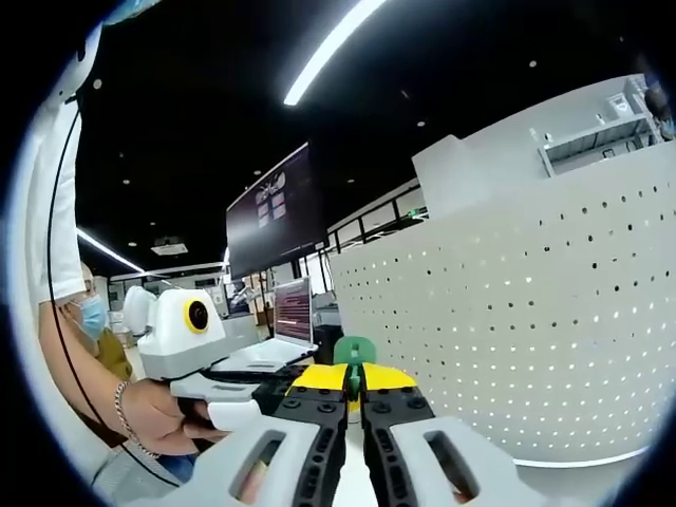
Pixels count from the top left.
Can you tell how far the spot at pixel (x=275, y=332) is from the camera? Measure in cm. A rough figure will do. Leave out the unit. 93
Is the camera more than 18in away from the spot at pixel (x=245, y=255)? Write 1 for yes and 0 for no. 1
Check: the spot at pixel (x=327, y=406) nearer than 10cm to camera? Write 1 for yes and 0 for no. 1
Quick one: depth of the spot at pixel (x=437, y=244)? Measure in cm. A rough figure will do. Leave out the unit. 26
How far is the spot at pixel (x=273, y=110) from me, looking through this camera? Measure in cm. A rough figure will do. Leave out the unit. 182
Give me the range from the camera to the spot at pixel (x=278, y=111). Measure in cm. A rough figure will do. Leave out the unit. 185
